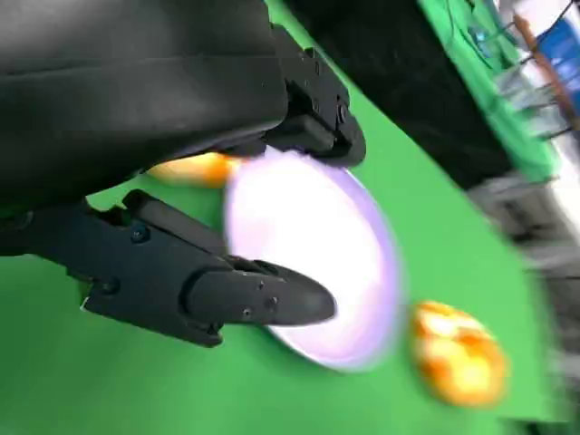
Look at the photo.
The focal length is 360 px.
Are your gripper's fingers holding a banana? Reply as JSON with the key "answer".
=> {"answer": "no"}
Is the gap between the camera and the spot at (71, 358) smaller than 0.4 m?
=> Yes.
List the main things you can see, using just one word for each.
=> Gripper, plate, tabletop, toy
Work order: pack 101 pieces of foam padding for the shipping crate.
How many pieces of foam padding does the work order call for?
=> The work order calls for 101 pieces of foam padding.
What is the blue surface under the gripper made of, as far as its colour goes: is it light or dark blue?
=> Neither; the surface is green.
